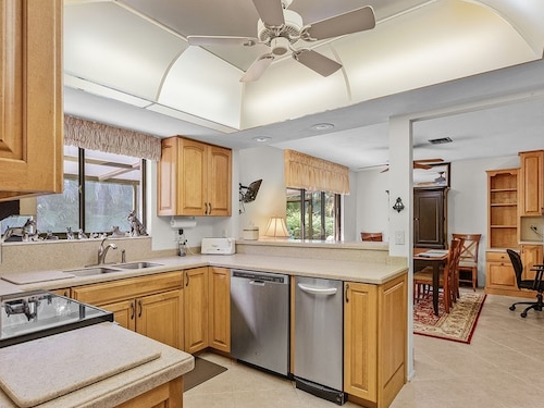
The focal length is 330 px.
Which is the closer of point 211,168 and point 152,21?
point 152,21

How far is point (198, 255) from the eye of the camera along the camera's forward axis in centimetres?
360

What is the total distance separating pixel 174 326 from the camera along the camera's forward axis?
2722mm

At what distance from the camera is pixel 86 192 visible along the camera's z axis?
297 cm

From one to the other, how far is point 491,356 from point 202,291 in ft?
9.07

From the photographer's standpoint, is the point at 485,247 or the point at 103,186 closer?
the point at 103,186

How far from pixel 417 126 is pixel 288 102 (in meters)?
2.15

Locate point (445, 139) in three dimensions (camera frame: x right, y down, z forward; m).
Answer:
(2.49, -0.92, 4.78)

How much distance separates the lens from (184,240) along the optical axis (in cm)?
360

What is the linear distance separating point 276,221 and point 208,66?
2.36m

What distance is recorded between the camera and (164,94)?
2.46 m

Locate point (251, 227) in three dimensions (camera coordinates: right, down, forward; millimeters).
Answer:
(-245, 289, 3877)

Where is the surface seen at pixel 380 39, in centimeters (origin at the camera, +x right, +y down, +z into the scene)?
(71, -109, 221)

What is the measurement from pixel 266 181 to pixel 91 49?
2966mm

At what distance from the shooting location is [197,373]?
8.70 feet

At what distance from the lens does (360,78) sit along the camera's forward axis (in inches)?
93.4

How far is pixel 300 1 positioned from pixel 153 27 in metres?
0.96

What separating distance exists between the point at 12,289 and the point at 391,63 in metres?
2.70

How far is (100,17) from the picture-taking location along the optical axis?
1.95 meters

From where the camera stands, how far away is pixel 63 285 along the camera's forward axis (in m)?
2.03

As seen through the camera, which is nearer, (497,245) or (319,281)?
(319,281)

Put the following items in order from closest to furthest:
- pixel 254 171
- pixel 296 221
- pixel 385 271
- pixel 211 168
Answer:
pixel 385 271
pixel 211 168
pixel 254 171
pixel 296 221

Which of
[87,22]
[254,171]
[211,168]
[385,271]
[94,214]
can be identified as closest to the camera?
[87,22]
